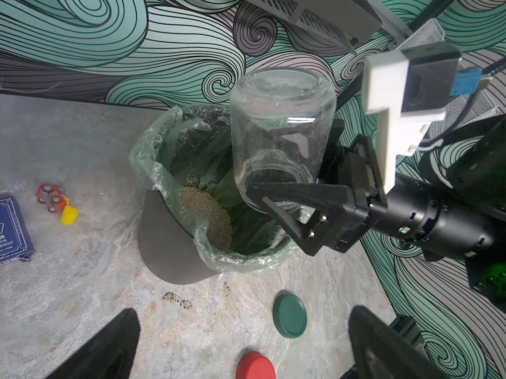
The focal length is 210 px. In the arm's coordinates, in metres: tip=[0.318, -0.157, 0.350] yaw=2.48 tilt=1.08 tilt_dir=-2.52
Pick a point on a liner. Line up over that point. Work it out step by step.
Liner: at (147, 153)
Going straight down, the gripper lands at: (148, 325)
Offset right in the image ≈ -0.058 m
Offset up in the image ≈ 0.127 m
Image right, in the arm's axes = (cos(yaw), sin(yaw)) = (cos(2.48), sin(2.48)) = (-0.789, 0.614)
Image up, in the arm's axes = (-sin(yaw), cos(yaw)) = (-0.614, -0.789)
Move = offset right × image right + offset up × image up = -0.058 × (-0.789, 0.614) + 0.127 × (-0.614, -0.789) = (-0.032, -0.136) m
Target = tip + move = (0.318, -0.157) + (-0.032, -0.136) = (0.286, -0.293) m
Length of the move = √((-0.032)² + (-0.136)²) = 0.140 m
Lined up before moving (within 0.02 m)? 0.140 ≥ 0.02, so no
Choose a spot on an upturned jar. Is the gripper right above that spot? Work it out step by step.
Upturned jar: at (283, 137)
Going straight down, the gripper lands at: (148, 325)
Offset right in the image ≈ 0.031 m
Offset up in the image ≈ 0.110 m
Image right, in the arm's axes = (cos(yaw), sin(yaw)) = (cos(2.48), sin(2.48)) = (-0.789, 0.614)
Image up, in the arm's axes = (-sin(yaw), cos(yaw)) = (-0.614, -0.789)
Move = offset right × image right + offset up × image up = 0.031 × (-0.789, 0.614) + 0.110 × (-0.614, -0.789) = (-0.092, -0.068) m
Target = tip + move = (0.318, -0.157) + (-0.092, -0.068) = (0.226, -0.225) m
Length of the move = √((-0.092)² + (-0.068)²) = 0.114 m
Lined up (within 0.02 m)? 0.114 ≥ 0.02, so no
